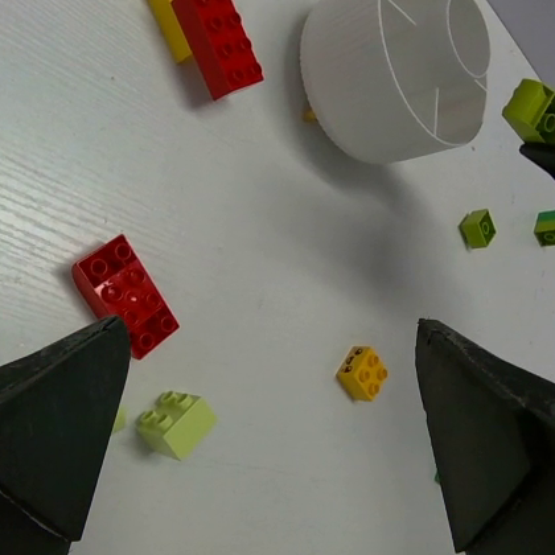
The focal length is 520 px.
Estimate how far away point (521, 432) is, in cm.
8.1
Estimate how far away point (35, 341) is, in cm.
26.6
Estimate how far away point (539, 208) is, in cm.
73.2
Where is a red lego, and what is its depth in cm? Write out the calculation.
Position in the image: (111, 279)
Edge pixels: (94, 251), (154, 346)
Size in the image = √((154 − 94)² + (346 − 251)²) = 112 px
Real size ≈ 6.1 cm
Distance = focal length × real size / size in the image = 520 × 6.1 / 112 = 28.3 cm
